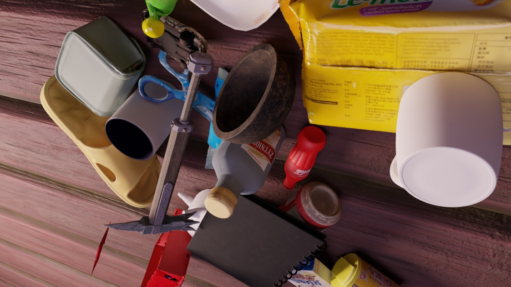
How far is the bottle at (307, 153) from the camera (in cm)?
57.8
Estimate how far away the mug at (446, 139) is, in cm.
36.3
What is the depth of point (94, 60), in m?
0.565
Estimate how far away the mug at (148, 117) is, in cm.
61.9
